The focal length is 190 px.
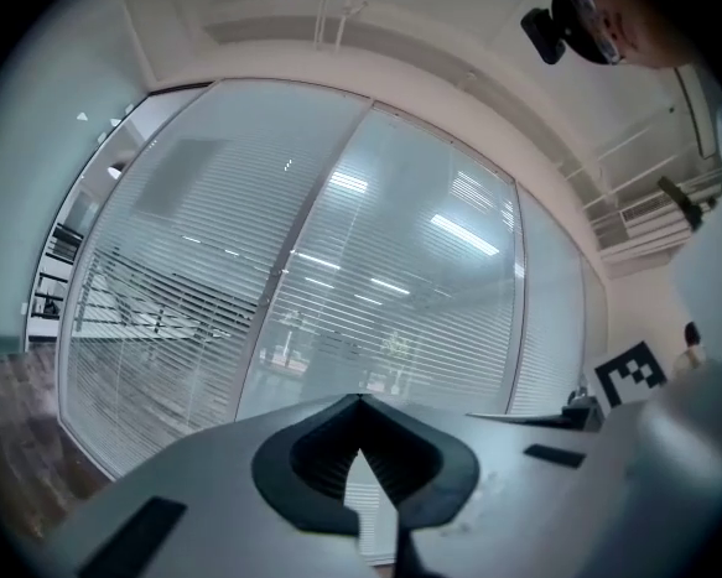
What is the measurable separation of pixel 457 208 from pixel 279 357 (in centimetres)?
105.1

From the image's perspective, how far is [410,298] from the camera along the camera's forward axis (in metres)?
0.700

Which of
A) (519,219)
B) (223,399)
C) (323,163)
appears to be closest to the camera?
(223,399)

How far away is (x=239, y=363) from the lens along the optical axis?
1.683ft

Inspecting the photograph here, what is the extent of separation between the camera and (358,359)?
0.603 m

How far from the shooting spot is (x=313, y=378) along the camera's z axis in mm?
559

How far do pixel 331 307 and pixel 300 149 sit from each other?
756mm

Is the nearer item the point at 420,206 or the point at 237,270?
the point at 237,270

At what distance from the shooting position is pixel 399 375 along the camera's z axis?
62.8 cm

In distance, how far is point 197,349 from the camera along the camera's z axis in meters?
0.486

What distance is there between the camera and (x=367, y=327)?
0.635 meters

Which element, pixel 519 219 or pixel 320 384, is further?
pixel 519 219

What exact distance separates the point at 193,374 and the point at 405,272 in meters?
0.857

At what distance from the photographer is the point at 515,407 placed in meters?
0.749

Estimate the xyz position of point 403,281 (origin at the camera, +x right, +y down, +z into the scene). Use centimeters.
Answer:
(16.2, -2.9, 70.9)

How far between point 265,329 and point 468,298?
825mm

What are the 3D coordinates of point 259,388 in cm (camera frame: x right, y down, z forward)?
(-32.8, 31.8, 51.0)

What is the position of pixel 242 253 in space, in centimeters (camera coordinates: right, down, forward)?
(-41.7, -13.1, 58.9)

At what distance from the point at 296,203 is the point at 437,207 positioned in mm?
646

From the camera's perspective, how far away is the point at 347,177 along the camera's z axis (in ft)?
2.482

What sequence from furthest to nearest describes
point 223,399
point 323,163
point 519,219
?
point 519,219 → point 323,163 → point 223,399

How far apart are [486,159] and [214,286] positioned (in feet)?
6.079
